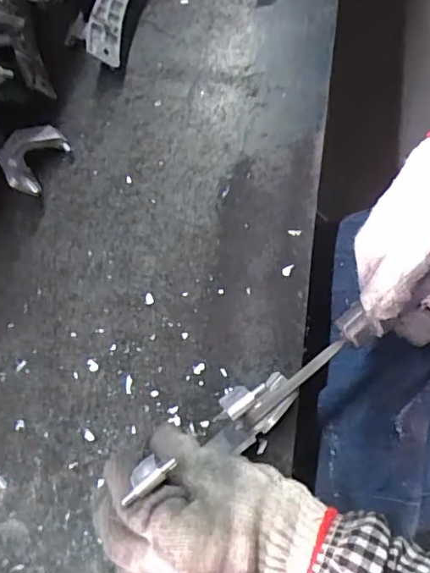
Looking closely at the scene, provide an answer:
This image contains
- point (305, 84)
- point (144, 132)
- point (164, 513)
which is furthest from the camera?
point (305, 84)

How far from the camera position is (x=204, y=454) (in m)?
0.35

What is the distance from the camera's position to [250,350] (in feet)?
1.37

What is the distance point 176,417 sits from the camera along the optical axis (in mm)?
404

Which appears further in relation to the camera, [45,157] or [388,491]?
[45,157]

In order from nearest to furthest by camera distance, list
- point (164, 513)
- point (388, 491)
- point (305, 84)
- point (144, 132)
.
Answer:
point (164, 513), point (388, 491), point (144, 132), point (305, 84)

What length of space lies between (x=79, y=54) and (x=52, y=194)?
0.495 feet

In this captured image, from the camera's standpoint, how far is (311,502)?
32.7 cm

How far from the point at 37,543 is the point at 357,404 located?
0.27 meters

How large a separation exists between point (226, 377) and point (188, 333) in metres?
0.05

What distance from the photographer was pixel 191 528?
12.09 inches

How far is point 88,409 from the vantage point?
410mm

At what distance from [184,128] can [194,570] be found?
13.64 inches

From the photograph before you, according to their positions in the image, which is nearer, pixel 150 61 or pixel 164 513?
pixel 164 513

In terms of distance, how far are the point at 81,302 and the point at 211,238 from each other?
0.379 ft

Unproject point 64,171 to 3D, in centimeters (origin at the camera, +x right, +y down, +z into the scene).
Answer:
(-13.0, -10.0, 48.5)

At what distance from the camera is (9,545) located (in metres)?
0.38

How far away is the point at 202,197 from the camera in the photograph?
0.46 meters

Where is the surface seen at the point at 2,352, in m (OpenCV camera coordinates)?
(-0.164, 0.052, 0.432)

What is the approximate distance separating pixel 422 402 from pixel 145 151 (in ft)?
1.04

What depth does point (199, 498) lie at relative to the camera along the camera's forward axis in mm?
328

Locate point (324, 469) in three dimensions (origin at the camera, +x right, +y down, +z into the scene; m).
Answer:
(0.096, 0.160, 0.463)

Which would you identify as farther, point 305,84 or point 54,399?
point 305,84
